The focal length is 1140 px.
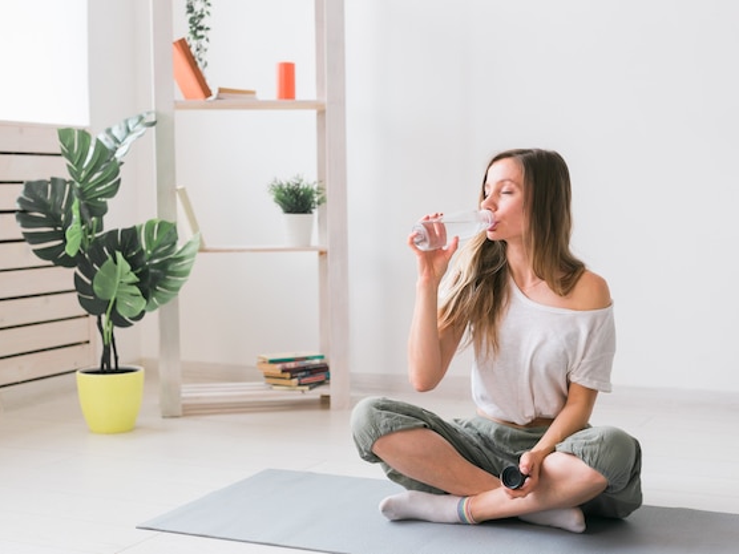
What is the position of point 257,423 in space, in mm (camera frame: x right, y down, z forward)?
(-339, 441, 3444)

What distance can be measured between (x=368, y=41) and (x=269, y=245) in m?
0.78

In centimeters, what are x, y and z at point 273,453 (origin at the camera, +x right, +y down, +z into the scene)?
(-25, 47, 301)

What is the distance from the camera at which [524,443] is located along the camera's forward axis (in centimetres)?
229

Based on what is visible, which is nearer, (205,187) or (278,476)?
(278,476)

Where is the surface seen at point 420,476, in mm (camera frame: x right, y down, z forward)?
(100, 390, 2234)

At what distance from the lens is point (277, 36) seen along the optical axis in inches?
159

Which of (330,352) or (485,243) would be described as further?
(330,352)

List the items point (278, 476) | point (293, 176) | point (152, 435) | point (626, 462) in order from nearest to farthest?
1. point (626, 462)
2. point (278, 476)
3. point (152, 435)
4. point (293, 176)

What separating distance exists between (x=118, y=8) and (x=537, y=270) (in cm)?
251

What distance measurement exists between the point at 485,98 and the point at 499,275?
4.98ft

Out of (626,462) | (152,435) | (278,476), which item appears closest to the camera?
(626,462)

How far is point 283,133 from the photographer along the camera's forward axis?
160 inches

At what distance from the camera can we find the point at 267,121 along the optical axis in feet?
13.4

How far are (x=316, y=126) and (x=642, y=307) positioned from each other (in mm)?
1207

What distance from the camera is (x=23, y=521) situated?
7.83ft

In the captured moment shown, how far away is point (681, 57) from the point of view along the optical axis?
138 inches

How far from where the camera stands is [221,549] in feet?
7.09

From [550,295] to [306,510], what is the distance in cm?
68

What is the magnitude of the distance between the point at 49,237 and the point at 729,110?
2048 mm

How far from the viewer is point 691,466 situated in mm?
2829

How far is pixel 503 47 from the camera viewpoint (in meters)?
3.73

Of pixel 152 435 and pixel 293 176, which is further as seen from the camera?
pixel 293 176
